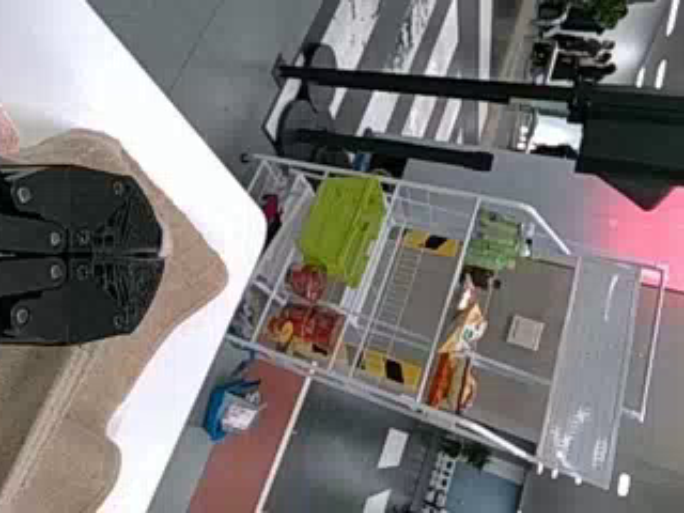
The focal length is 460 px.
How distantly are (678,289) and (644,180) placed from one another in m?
0.660

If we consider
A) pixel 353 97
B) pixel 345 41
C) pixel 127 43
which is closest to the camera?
pixel 127 43

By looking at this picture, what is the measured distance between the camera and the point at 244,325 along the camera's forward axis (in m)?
1.605

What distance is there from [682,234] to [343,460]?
3.443 metres

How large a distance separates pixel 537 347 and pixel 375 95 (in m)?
1.786

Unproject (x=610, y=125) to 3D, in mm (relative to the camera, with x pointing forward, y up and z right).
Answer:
(1528, 426, 865)

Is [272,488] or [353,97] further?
[272,488]

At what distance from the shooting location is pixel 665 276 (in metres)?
1.785

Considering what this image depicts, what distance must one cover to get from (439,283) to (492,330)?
31.9cm

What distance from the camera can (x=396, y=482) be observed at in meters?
7.672

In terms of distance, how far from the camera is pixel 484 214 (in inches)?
60.78

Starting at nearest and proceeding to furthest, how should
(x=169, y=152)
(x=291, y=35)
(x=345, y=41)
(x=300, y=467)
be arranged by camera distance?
1. (x=169, y=152)
2. (x=291, y=35)
3. (x=345, y=41)
4. (x=300, y=467)

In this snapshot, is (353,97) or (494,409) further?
(353,97)

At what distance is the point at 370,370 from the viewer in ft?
6.935

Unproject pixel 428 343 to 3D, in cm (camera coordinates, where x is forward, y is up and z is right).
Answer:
(209.7, -38.8, 38.5)

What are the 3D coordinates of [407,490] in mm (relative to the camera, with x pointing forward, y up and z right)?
(8811, -4436, 1224)

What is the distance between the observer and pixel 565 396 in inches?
57.22

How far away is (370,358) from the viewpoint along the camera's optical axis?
2.121 meters

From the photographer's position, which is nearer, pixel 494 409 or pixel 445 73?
pixel 494 409

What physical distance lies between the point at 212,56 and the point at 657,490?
532.0 cm

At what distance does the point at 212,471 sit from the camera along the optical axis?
2269mm

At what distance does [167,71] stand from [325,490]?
3848 millimetres

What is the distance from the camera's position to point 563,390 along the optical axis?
1.462 meters
